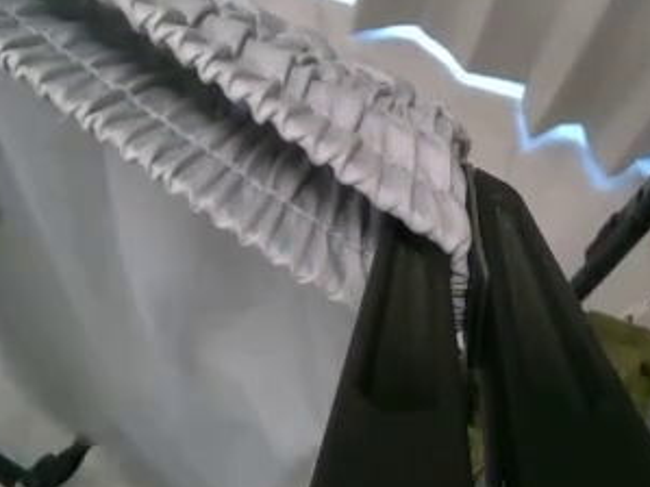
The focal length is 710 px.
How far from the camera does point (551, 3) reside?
4.071 feet

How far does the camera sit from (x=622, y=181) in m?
1.354

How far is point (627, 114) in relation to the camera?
1.260 meters

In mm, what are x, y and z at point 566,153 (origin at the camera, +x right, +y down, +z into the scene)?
(490, -183, 1390)

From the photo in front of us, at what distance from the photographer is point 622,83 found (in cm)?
123.6

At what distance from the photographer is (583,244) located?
4.181ft

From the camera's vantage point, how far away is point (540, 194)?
1321 millimetres

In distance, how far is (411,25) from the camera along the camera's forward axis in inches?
57.72

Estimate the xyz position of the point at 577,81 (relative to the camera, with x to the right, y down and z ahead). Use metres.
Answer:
(0.468, -0.300, 1.261)

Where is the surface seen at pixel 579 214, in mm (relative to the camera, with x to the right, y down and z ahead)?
(488, -56, 1315)

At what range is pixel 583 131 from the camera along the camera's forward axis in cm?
137.7

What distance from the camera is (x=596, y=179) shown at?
1360mm
